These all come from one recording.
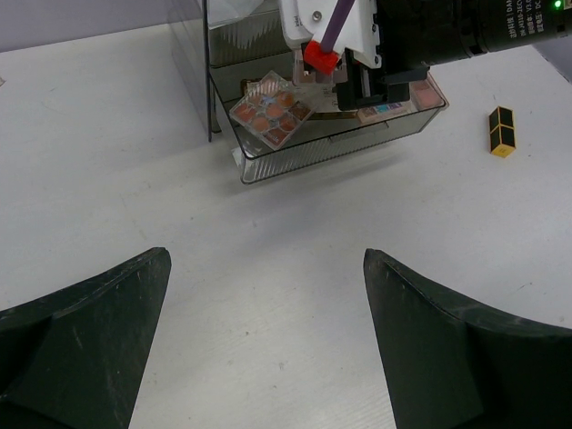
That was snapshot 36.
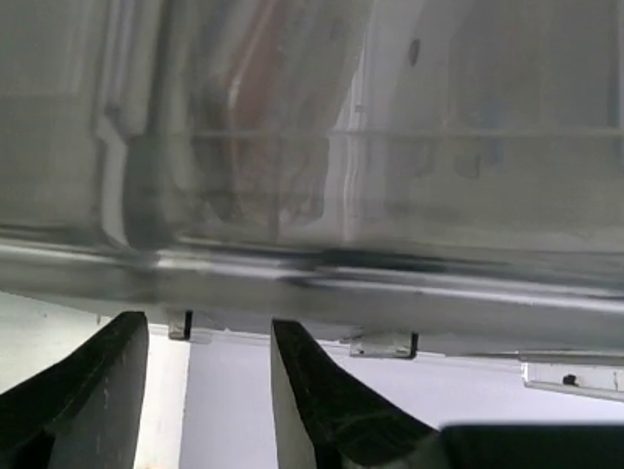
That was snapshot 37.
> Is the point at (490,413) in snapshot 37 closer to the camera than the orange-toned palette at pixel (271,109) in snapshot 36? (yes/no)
no
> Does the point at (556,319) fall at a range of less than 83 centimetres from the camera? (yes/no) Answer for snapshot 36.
yes
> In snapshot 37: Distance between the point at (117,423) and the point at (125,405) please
0.9 centimetres
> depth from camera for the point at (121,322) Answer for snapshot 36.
10.6 centimetres
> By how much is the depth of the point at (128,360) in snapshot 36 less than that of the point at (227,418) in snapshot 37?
58.5 centimetres
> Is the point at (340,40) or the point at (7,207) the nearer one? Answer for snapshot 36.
the point at (340,40)
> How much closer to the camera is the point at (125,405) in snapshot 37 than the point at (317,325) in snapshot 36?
24.9 centimetres
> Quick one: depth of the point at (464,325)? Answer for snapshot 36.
7.1 centimetres
